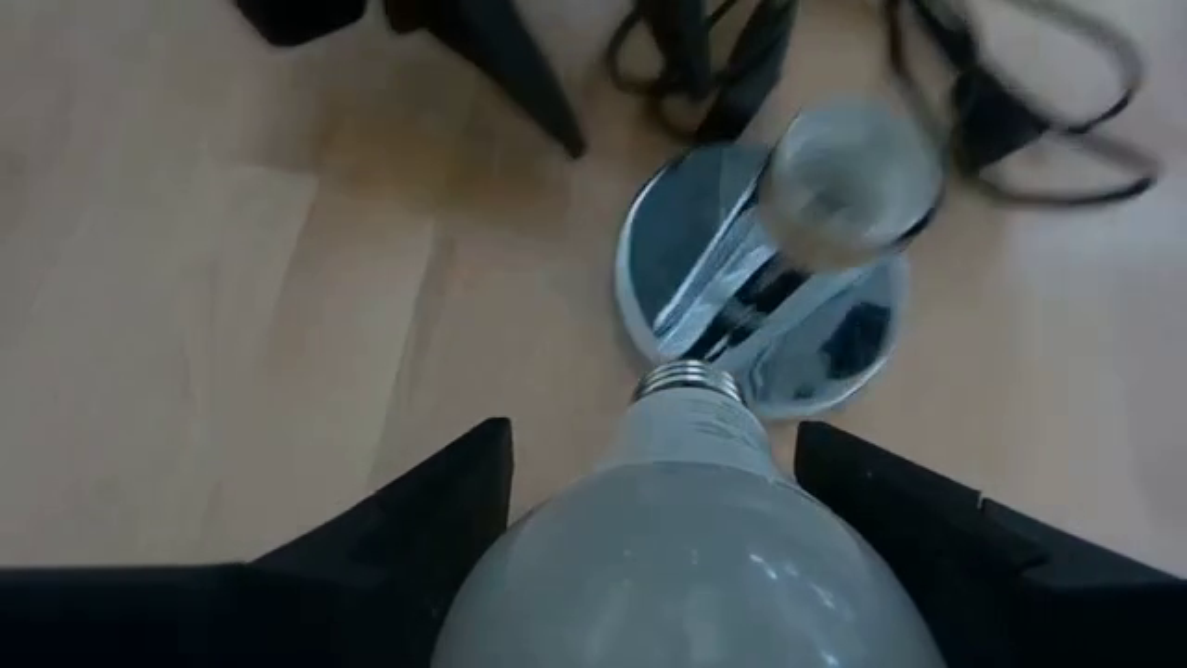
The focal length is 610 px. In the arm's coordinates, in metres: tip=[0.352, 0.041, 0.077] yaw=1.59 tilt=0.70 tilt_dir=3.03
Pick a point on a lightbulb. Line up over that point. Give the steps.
Lightbulb: at (689, 540)
Where the gripper would land: (602, 482)
Gap right in the image: about -0.005 m, ignoring height (the point only appears right of the landing spot because of the viewpoint)
Gap up in the image: about -0.018 m
Image right, in the arm's axes = (cos(yaw), sin(yaw)) = (cos(1.59), sin(1.59)) = (-0.019, 1.000)
Image up, in the arm's axes = (-sin(yaw), cos(yaw)) = (-1.000, -0.019)
Move = gap right * image right + gap up * image up = -0.005 * (-0.019, 1.000) + (-0.018) * (-1.000, -0.019) = (0.018, -0.005) m
New position = tip + move = (0.352, 0.041) + (0.018, -0.005) = (0.370, 0.036) m
Distance to move = sqrt(0.018^2 + (-0.005)^2) = 0.019 m
Lined up before the move (within 0.02 m)? 0.019 < 0.02, so yes
